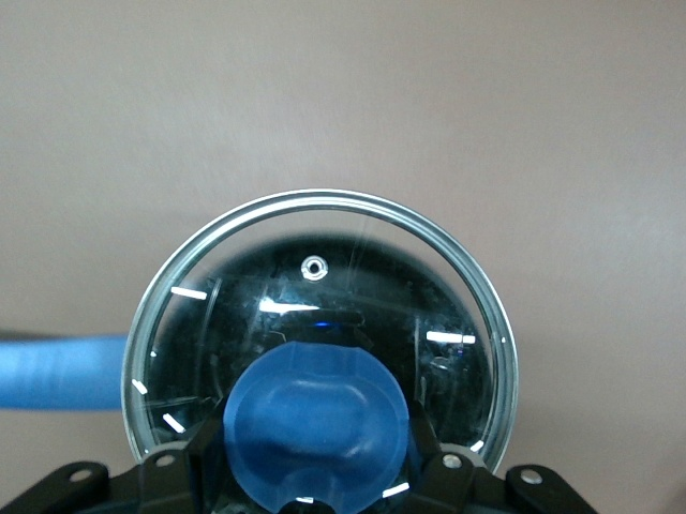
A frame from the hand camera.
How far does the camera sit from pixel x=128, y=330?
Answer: 27.8 centimetres
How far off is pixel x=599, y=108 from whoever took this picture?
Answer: 28.8 centimetres
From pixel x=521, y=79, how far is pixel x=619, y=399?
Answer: 24.2 centimetres
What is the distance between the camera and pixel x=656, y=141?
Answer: 29.2 centimetres
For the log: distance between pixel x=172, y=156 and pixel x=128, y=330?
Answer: 12.0 centimetres
